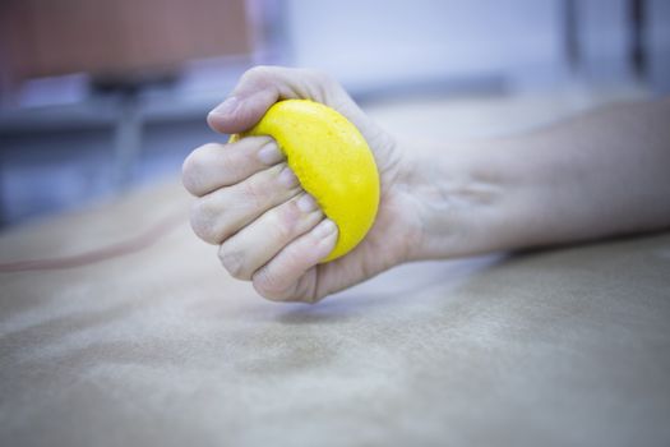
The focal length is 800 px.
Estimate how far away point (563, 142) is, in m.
0.398
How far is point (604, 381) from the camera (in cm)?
26.6
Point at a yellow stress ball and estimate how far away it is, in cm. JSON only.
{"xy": [327, 165], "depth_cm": 32.0}
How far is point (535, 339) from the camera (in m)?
0.296
